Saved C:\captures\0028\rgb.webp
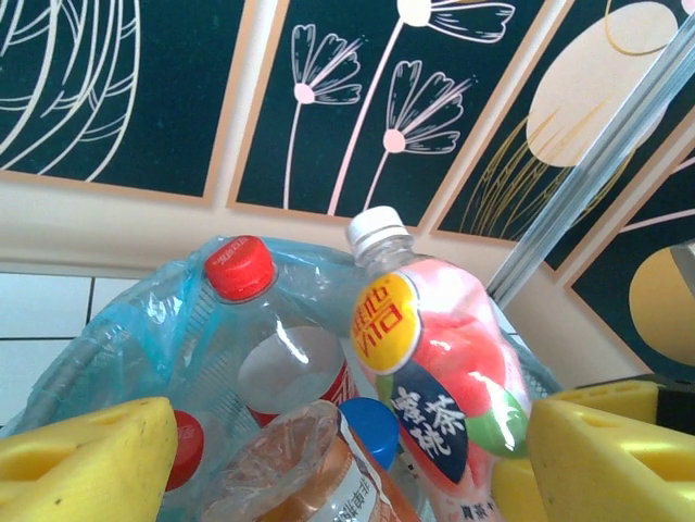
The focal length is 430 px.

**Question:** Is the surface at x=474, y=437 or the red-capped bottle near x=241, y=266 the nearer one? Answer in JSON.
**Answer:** {"result": "surface at x=474, y=437"}

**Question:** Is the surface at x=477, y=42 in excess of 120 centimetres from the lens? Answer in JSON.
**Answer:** {"result": false}

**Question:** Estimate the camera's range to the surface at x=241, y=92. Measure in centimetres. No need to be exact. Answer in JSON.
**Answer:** {"result_cm": 49}

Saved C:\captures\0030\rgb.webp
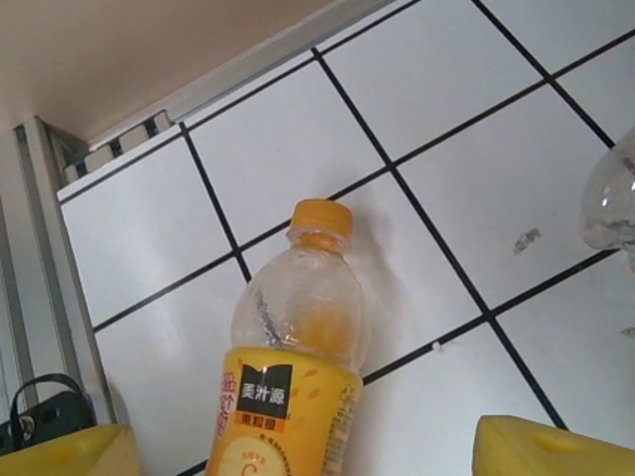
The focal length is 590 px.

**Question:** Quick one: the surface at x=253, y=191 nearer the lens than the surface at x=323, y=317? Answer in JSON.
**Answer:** {"result": false}

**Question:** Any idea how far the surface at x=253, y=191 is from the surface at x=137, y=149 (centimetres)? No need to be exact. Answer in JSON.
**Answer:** {"result_cm": 10}

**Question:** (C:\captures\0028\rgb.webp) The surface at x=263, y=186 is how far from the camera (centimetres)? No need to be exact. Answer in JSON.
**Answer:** {"result_cm": 58}

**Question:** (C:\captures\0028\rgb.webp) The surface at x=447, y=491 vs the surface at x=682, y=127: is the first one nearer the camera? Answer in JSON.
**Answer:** {"result": true}

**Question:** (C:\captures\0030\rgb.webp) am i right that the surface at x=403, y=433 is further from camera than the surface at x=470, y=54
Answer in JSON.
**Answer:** {"result": false}

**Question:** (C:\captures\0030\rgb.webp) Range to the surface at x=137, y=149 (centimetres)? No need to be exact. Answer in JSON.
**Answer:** {"result_cm": 39}

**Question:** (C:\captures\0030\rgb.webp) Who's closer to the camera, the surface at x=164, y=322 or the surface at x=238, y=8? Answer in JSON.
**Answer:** {"result": "surface at x=164, y=322"}

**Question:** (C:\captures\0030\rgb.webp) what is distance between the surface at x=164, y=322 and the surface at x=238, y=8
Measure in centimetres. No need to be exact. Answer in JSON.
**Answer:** {"result_cm": 24}

